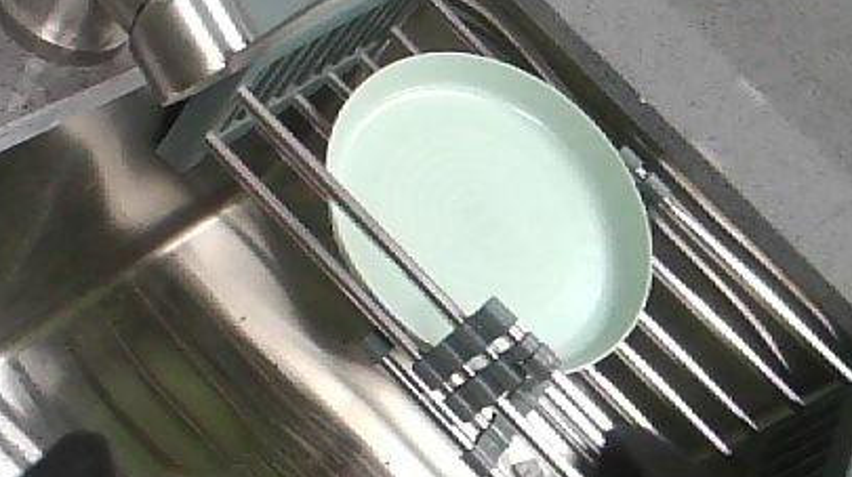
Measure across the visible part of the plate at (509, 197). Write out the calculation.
Real size ≈ 18.4 cm
Edges: (381, 70), (634, 322)
Apparent size = √((634 - 381)² + (322 - 70)²) = 357 px
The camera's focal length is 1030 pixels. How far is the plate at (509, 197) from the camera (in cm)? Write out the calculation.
Distance = focal length × real size / apparent size = 1030 × 18.4 / 357 = 53.1 cm
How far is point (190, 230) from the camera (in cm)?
52.5
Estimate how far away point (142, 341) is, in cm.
52.3
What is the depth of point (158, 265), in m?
0.528
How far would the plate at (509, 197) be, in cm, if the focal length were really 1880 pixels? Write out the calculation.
Distance = focal length × real size / apparent size = 1880 × 18.4 / 357 = 96.9 cm
